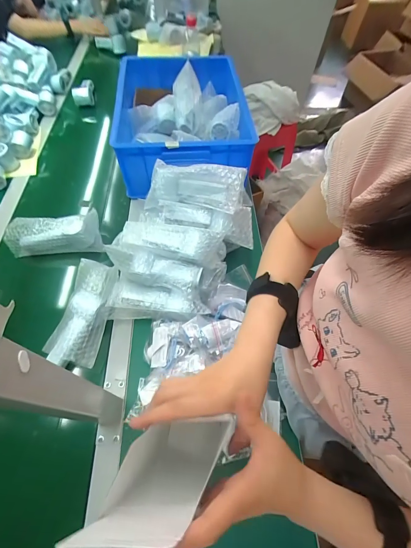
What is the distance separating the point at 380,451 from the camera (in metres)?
0.197

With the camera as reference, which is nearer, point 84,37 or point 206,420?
point 206,420

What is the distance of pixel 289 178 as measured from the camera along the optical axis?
1.261 m

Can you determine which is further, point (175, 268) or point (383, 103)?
point (175, 268)

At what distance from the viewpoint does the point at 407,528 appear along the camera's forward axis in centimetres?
23.3

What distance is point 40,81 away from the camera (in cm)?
92.1

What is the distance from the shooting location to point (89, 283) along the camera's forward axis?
20.77 inches

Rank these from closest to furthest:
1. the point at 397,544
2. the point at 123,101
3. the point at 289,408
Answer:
the point at 397,544, the point at 289,408, the point at 123,101

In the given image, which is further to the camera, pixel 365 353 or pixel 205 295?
pixel 205 295

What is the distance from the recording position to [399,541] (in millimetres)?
231

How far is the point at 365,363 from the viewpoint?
20.3cm

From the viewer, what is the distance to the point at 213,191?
0.529m

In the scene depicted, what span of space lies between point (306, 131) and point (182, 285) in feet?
7.459

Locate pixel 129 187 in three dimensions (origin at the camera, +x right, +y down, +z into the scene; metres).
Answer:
(-0.196, -0.225, 0.695)

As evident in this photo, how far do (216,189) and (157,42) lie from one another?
98.2cm

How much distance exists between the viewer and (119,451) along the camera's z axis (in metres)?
0.443

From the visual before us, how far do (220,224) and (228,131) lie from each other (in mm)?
350

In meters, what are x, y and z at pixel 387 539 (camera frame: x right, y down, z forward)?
(0.158, 0.229, 0.232)

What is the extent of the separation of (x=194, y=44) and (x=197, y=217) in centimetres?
89.6

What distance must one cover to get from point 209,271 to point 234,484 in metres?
0.369

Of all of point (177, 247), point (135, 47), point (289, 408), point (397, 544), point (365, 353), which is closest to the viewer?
point (365, 353)

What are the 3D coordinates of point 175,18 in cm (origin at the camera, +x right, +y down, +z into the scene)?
(-13.0, -111.9, 117.4)

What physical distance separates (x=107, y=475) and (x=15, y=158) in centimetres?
85.0
